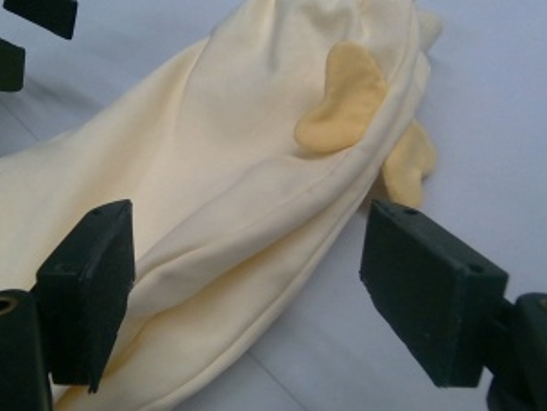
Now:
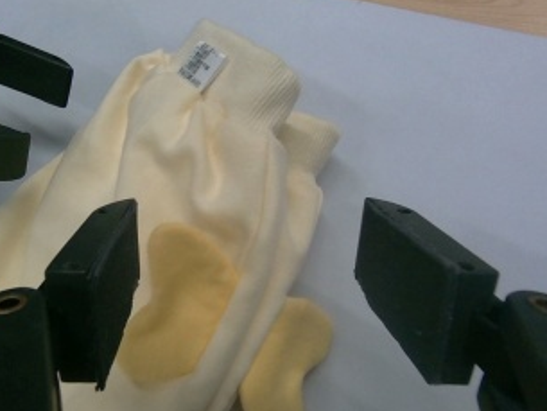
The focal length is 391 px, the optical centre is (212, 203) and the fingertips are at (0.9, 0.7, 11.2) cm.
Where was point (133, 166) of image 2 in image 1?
[292, 27]
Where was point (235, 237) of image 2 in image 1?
[384, 63]
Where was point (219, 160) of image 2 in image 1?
[369, 19]
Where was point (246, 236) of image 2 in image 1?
[393, 62]
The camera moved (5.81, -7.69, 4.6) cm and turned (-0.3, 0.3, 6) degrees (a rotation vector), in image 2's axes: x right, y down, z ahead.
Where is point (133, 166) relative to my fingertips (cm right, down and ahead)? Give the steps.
In image 1: (292, 27)
Lens distortion: small
Corrected for the turn = (292, 27) rotated by (0.3, -0.3, -6) degrees = (271, 17)
Disparity in y = 17 - 166 = -149 px
Pixels from centre = 17 - 203 = -186 px
Depth = (focal length * move down - pixels from centre * move ahead) / disparity = (391 * (-7.69) - (-186) * 4.6) / (-149) = (-3006.79 - (-855.6)) / (-149) = -2151.19 / (-149) = 14.4 cm
Right of the camera = (x - centre x) * depth / focal length = (133 - 212) * 14.4 / 391 = -2.9 cm
Down from the camera = (y - centre y) * depth / focal length = (166 - 203) * 14.4 / 391 = -1.4 cm
Offset = (right, down, depth) - fingertips = (-2.9, -1.4, 14.4) - (0.9, 0.7, 11.2) = (-3.8, -2.1, 3.2) cm
Would the fingertips close on that exact spot? no
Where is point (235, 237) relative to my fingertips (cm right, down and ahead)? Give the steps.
In image 1: (384, 63)
Lens distortion: small
Corrected for the turn = (384, 63) rotated by (0.3, -0.3, -6) degrees = (366, 44)
Disparity in y = 44 - 237 = -193 px
Pixels from centre = 44 - 203 = -159 px
Depth = (focal length * move down - pixels from centre * move ahead) / disparity = (391 * (-7.69) - (-159) * 4.6) / (-193) = (-3006.79 - (-731.4)) / (-193) = -2275.39 / (-193) = 11.8 cm
Right of the camera = (x - centre x) * depth / focal length = (235 - 212) * 11.8 / 391 = 0.7 cm
Down from the camera = (y - centre y) * depth / focal length = (237 - 203) * 11.8 / 391 = 1.0 cm
Offset = (right, down, depth) - fingertips = (0.7, 1.0, 11.8) - (0.9, 0.7, 11.2) = (-0.2, 0.3, 0.6) cm
Would the fingertips close on that exact spot? yes
